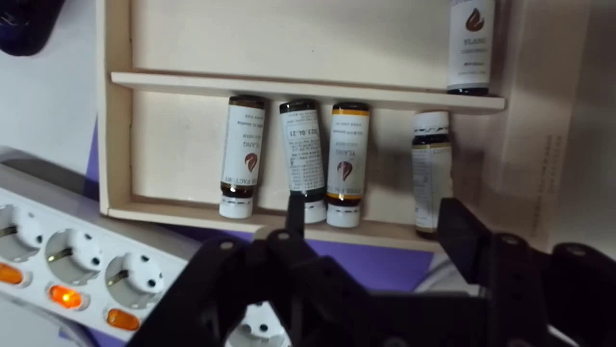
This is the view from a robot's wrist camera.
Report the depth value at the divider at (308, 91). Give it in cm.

21.6 cm

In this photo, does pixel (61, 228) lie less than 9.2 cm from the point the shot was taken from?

no

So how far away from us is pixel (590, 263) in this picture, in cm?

10.8 cm

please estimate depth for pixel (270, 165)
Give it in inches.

9.6 in

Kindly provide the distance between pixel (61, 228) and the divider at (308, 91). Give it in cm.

18.1 cm

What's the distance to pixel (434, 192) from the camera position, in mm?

218 mm

